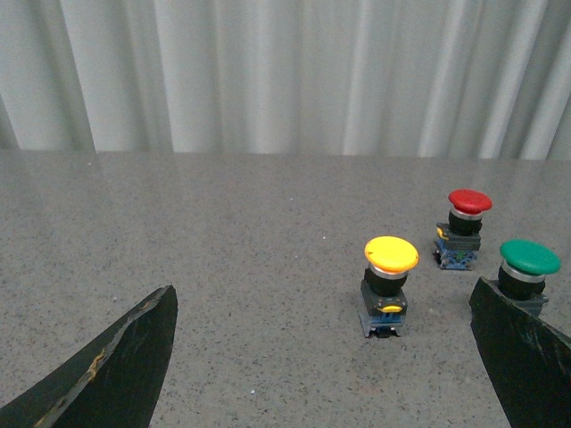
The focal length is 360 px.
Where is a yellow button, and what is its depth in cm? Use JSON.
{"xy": [391, 254], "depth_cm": 25.9}
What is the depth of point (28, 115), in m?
0.643
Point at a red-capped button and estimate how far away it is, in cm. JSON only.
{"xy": [468, 201], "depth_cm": 32.6}
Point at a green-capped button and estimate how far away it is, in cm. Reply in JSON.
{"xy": [530, 258], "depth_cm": 24.8}
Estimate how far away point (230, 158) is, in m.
0.654
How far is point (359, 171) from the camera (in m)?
0.602
